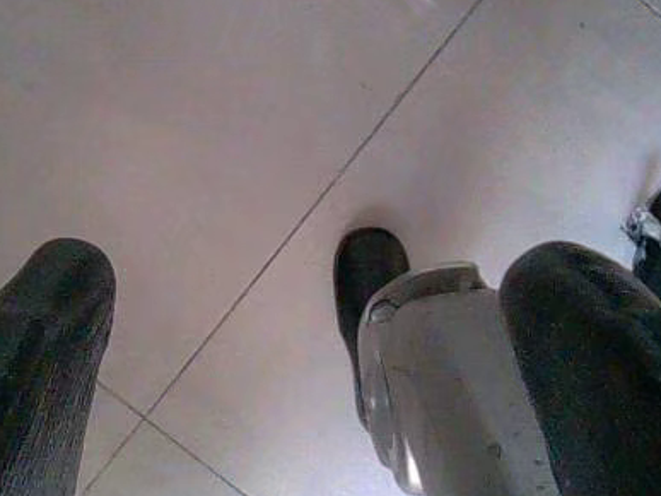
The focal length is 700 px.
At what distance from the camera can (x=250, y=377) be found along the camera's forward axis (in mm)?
631

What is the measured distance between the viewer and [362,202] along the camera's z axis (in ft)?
2.017

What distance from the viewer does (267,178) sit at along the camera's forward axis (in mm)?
606

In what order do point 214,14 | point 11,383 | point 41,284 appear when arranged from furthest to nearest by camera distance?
point 214,14
point 41,284
point 11,383

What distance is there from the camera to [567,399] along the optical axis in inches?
3.53

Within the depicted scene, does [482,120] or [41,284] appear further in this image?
[482,120]

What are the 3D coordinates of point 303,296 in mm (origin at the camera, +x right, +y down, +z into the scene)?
(-25, 43, 623)

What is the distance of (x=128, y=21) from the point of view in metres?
0.581

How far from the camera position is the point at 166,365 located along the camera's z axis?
2.056 ft

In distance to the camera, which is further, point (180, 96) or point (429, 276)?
point (180, 96)

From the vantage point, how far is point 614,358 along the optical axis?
0.078 meters

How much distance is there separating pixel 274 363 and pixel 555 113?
32.7 centimetres

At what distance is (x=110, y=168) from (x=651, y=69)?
470 mm

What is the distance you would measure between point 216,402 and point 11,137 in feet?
0.986

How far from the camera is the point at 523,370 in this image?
106 mm

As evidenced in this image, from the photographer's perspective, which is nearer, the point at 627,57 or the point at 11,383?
the point at 11,383

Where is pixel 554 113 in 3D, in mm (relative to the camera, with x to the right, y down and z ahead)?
(189, -115, 610)

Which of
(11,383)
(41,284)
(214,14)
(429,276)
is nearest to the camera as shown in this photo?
(11,383)

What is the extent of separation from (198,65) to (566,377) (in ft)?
1.795

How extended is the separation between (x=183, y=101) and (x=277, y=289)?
18.4cm

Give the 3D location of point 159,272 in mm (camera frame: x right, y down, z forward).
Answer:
(-153, 22, 615)

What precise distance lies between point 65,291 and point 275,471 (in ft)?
1.956

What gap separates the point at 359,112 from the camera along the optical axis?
1.970 feet
